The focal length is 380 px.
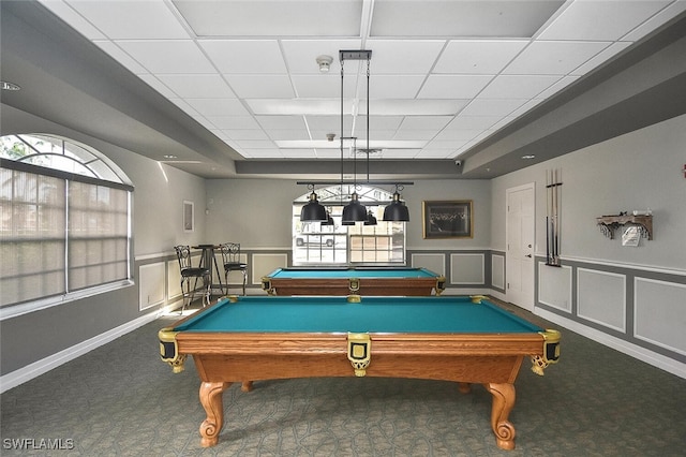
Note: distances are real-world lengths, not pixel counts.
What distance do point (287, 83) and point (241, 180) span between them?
493cm

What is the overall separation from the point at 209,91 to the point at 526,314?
5411 mm

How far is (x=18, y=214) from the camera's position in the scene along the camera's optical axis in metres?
3.38

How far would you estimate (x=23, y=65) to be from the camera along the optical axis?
7.77 feet

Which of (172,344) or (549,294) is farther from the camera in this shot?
(549,294)

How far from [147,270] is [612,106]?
227 inches

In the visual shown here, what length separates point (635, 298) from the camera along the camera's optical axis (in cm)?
407

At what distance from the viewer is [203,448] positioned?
240 cm

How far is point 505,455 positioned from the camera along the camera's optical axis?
91.7 inches

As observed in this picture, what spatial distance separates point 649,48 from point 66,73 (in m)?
4.00

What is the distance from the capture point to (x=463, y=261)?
7.82 m

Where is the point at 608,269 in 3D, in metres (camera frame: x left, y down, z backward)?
(-3.08, 0.48, -4.47)

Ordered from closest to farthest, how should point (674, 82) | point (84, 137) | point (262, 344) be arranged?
1. point (262, 344)
2. point (674, 82)
3. point (84, 137)

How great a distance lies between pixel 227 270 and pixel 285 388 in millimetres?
4194

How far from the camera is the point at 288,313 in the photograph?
2.81 m

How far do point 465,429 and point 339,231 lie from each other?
5.68m

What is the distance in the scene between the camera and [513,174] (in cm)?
681

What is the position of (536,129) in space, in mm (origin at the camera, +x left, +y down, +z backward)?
(-2213, -1134, -4398)

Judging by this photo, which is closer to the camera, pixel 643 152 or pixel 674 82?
pixel 674 82

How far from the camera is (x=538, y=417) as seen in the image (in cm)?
278

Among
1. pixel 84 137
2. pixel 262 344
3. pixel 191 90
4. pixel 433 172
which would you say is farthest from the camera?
pixel 433 172

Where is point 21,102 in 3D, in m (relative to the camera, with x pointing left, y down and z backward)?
(2.57, -1.01, -3.08)
